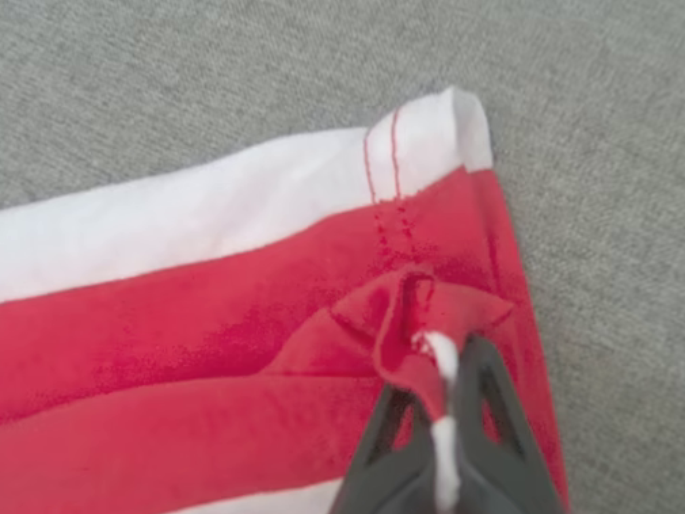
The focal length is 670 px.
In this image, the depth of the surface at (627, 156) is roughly 5.3 inches.
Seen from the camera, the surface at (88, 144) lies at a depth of 6.7 inches.
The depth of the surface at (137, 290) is 6.2 inches.
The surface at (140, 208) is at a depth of 6.3 inches.
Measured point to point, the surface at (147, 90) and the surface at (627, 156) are 4.5 inches apart.
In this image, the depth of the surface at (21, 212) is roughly 6.7 inches.
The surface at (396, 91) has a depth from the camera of 6.0 inches.
